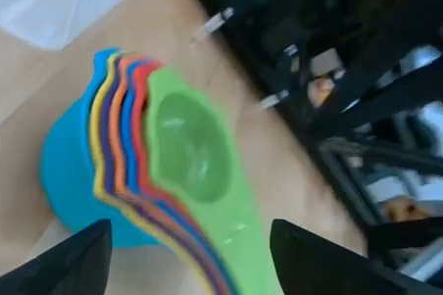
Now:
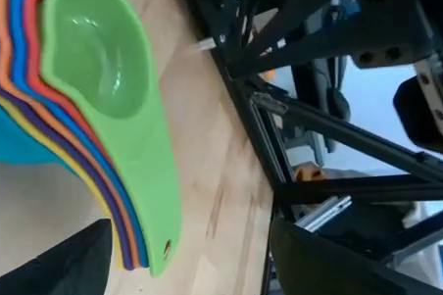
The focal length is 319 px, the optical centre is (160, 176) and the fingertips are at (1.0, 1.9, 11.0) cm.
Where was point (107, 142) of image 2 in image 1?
[205, 226]
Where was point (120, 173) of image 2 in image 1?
[217, 249]
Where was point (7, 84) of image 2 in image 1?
[124, 191]
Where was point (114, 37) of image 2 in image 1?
[198, 132]
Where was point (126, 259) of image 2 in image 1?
out of view
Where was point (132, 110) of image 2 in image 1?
[222, 192]
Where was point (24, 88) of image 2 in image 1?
[138, 192]
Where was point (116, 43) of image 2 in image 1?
[200, 137]
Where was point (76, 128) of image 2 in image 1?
[180, 219]
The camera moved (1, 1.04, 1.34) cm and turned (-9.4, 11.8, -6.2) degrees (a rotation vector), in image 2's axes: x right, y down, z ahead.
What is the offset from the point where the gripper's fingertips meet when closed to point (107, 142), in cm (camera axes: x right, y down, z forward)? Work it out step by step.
Same point in image 1: (205, 226)
Lens distortion: small
Corrected for the turn = (205, 226) rotated by (9.4, -11.8, 6.2) degrees = (136, 174)
Shift in y = 174 - 142 = 32 px
Pixels from centre = 174 - 176 = -2 px
Depth = (focal length * move down - pixels from centre * move ahead) / shift = (319 * 1.04 - (-2) * 1.34) / 32 = (331.76 - (-2.68)) / 32 = 334.44 / 32 = 10.5 cm
Right of the camera = (x - centre x) * depth / focal length = (107 - 160) * 10.5 / 319 = -1.7 cm
Down from the camera = (y - centre y) * depth / focal length = (142 - 176) * 10.5 / 319 = -1.1 cm
From the fingertips = (right, down, depth) - fingertips = (-1.7, -1.1, 10.5) - (1.0, 1.9, 11.0) = (-2.7, -3.0, -0.5) cm
Between the fingers? no
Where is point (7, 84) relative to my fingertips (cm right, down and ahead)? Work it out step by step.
Same point in image 1: (124, 191)
Lens distortion: small
Corrected for the turn = (124, 191) rotated by (9.4, -11.8, 6.2) degrees = (56, 130)
Shift in x = 56 - 7 = 49 px
Pixels from centre = 56 - 160 = -104 px
Depth = (focal length * move right - pixels from centre * move ahead) / shift = (319 * 1 - (-104) * 1.34) / 49 = (319 - (-139.36)) / 49 = 458.36 / 49 = 9.4 cm
Right of the camera = (x - centre x) * depth / focal length = (7 - 160) * 9.4 / 319 = -4.5 cm
Down from the camera = (y - centre y) * depth / focal length = (84 - 176) * 9.4 / 319 = -2.7 cm
From the fingertips = (right, down, depth) - fingertips = (-4.5, -2.7, 9.4) - (1.0, 1.9, 11.0) = (-5.5, -4.6, -1.6) cm
Between the fingers? no
